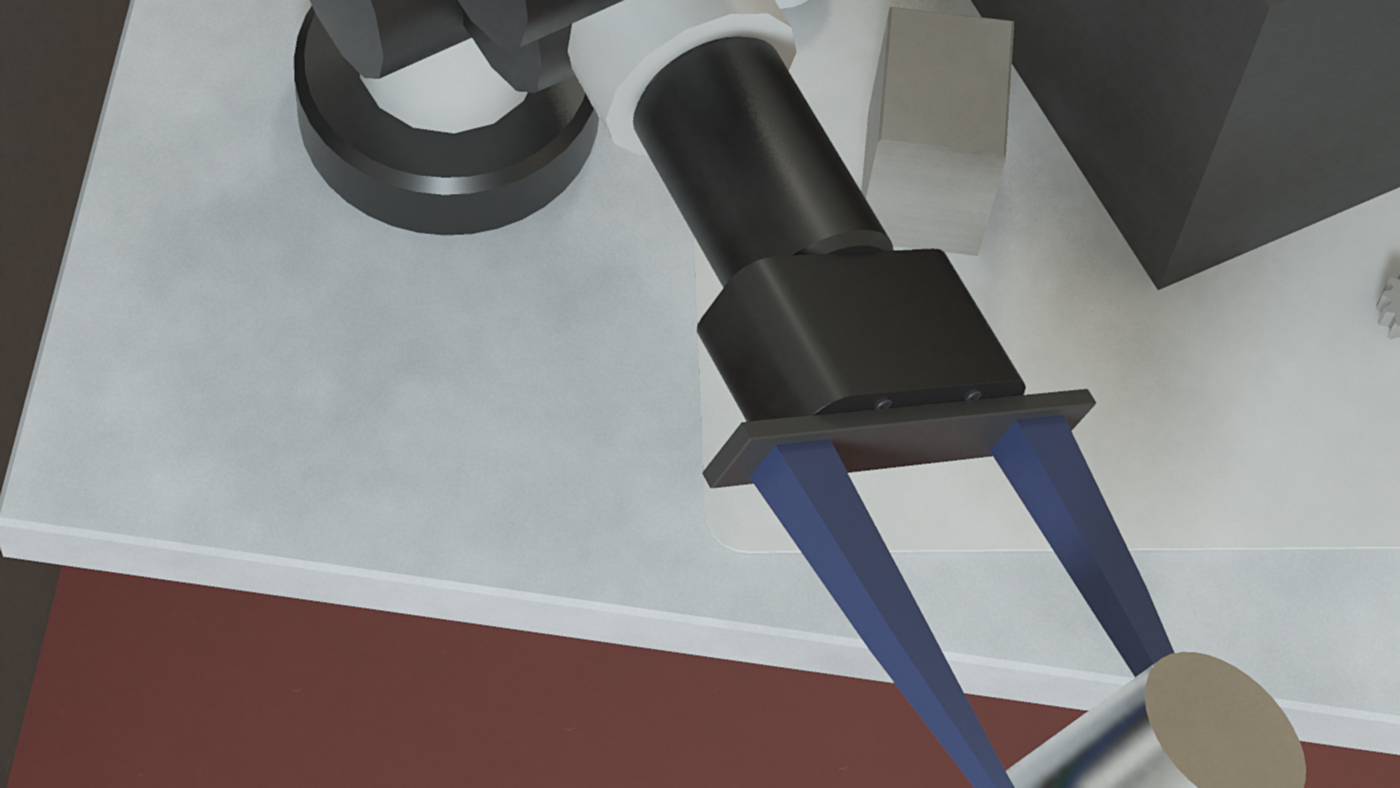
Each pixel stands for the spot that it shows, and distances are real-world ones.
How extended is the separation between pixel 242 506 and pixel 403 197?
118mm

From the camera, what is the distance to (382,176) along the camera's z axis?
1019 mm

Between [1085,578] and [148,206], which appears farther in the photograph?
[148,206]

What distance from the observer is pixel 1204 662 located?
30.18 inches

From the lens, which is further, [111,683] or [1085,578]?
[111,683]

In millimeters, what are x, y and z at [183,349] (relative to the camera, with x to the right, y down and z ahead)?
(-174, -15, 1020)

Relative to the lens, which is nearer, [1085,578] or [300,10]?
[1085,578]

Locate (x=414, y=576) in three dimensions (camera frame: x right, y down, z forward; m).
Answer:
(-0.093, 0.059, 0.987)

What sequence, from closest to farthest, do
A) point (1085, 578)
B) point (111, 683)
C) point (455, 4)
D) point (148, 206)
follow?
1. point (1085, 578)
2. point (455, 4)
3. point (148, 206)
4. point (111, 683)

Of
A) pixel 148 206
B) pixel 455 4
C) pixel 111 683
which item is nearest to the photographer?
pixel 455 4

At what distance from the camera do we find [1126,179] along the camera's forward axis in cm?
104.2

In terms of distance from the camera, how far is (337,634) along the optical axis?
1749mm

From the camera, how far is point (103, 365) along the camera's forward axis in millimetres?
1015

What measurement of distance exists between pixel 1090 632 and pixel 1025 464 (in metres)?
0.16

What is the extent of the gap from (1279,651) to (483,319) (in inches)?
11.35

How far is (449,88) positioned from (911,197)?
0.16 m

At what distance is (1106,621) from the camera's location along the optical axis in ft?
2.72

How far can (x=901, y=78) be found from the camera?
1.01 metres

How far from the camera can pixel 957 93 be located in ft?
3.31

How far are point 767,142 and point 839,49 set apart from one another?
0.809ft

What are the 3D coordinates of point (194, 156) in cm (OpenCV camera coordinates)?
(-17.6, -8.3, 105.6)

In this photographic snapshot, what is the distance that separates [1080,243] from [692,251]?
136mm

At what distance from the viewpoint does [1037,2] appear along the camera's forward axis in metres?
1.05
